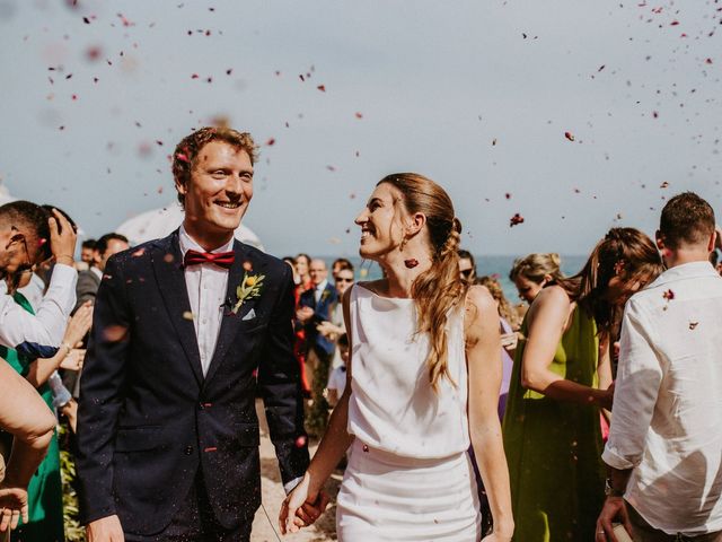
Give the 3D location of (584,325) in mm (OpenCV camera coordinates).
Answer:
(1164, 284, 4020)

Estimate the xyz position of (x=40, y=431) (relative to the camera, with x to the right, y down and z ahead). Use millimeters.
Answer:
(-1100, 551, 2648)

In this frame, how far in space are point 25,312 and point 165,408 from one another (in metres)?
0.99

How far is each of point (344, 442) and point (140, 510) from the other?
2.79 ft

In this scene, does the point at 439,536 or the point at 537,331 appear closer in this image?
the point at 439,536

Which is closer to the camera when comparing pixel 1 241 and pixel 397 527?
pixel 397 527

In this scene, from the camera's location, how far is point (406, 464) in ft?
9.75

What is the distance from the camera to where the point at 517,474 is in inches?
159

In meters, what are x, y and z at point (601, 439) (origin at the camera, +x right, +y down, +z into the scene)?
(1.26, 0.88, 4.04)

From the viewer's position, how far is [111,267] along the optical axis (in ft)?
10.1

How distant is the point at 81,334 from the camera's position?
454 cm

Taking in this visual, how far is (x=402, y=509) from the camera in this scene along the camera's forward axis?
295 cm

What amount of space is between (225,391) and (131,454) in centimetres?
43

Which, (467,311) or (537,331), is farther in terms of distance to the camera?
(537,331)

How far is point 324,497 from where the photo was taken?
332 centimetres

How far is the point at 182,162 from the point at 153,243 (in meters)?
0.36

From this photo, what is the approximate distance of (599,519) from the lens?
11.7 ft

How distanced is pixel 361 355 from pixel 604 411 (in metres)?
2.05

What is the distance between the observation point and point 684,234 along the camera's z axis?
3371mm

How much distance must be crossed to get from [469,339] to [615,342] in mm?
2203

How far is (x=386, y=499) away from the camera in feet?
9.71
